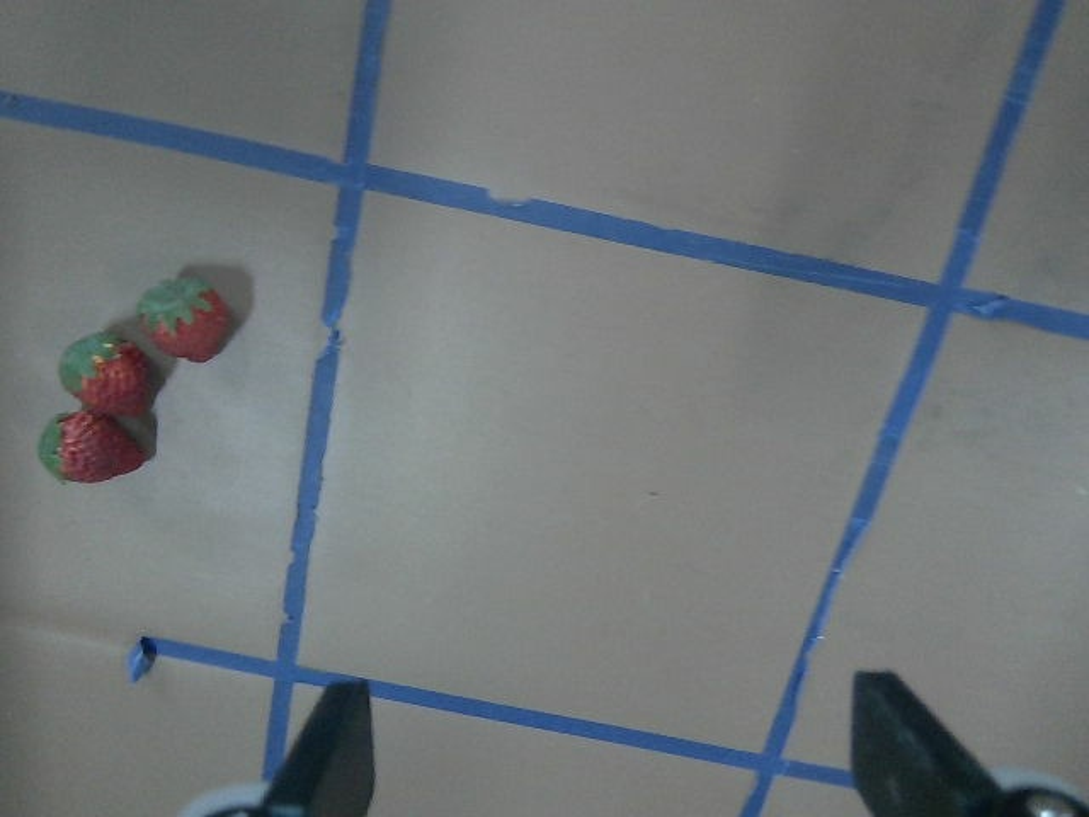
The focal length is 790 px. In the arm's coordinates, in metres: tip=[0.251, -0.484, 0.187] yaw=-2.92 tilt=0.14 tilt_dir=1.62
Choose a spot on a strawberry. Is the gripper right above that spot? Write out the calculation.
Strawberry: pixel (182, 314)
Going straight down, the gripper lands at: (588, 442)
Error right in the image ≈ -0.154 m
Error up in the image ≈ 0.062 m
Image right, in the arm's axes = (cos(yaw), sin(yaw)) = (cos(-2.92), sin(-2.92)) = (-0.976, -0.220)
Image up, in the arm's axes = (-sin(yaw), cos(yaw)) = (0.220, -0.976)
Move = error right × image right + error up × image up = -0.154 × (-0.976, -0.220) + 0.062 × (0.220, -0.976) = (0.164, -0.027) m
Target = tip + move = (0.251, -0.484) + (0.164, -0.027) = (0.415, -0.511) m
Length of the move = √(0.164² + (-0.027)²) = 0.166 m
Lined up (within 0.02 m)? 0.166 ≥ 0.02, so no
